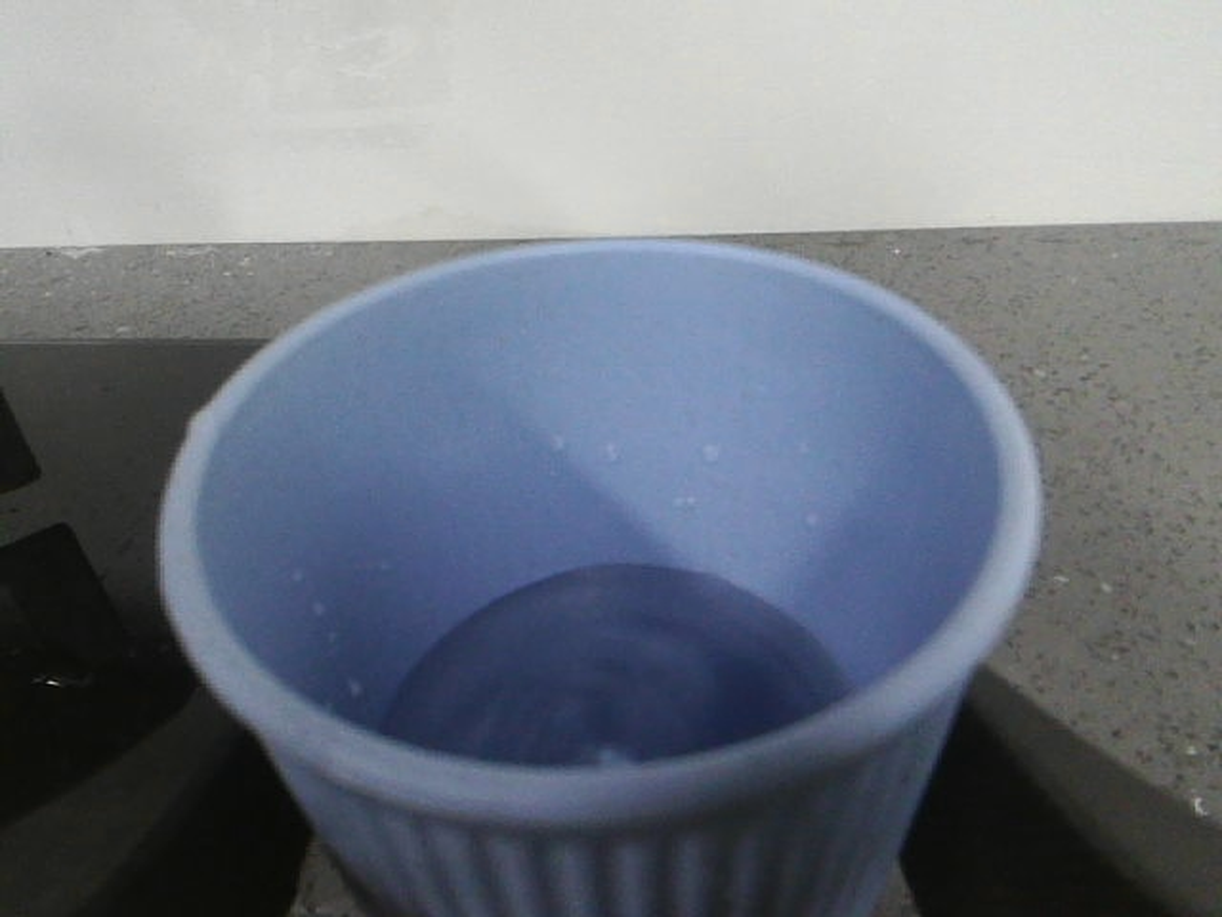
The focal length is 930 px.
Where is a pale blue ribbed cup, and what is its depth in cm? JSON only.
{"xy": [489, 425], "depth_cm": 12.7}
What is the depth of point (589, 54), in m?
0.367
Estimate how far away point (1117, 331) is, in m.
0.319
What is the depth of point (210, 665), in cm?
7.1
